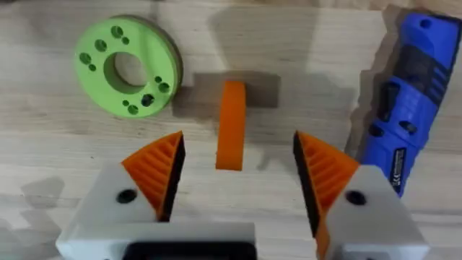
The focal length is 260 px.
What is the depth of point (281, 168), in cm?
29.8
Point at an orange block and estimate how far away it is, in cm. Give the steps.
Pixel: (229, 150)
Edge pixels: (220, 124), (244, 126)
Apparent size = sqrt((244 - 220)^2 + (126 - 124)^2) = 24 px
Real size ≈ 1.8 cm
Depth = focal length * real size / apparent size = 260 * 1.8 / 24 = 19.5 cm
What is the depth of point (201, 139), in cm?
28.2
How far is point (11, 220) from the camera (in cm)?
34.7
